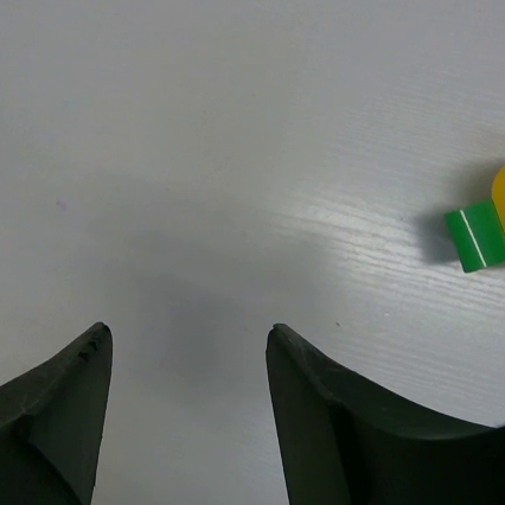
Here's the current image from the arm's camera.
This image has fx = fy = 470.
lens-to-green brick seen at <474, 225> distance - 9 inches.
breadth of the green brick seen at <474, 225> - 1 inch.
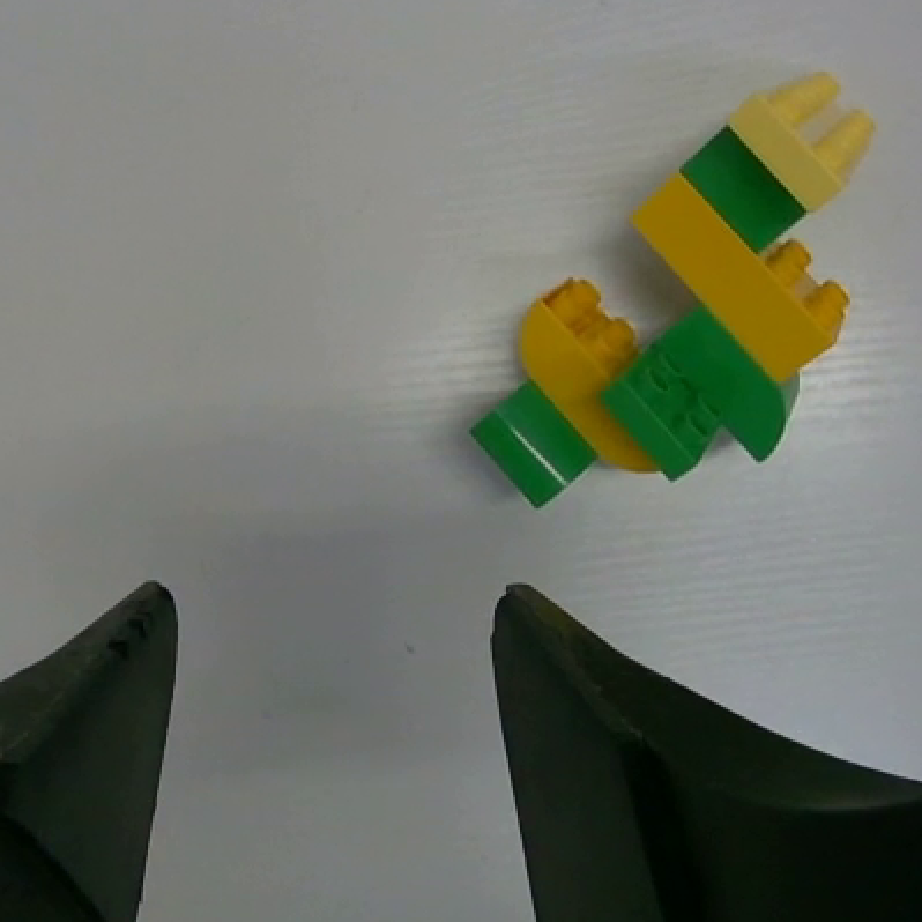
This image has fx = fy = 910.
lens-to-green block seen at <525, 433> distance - 11 inches.
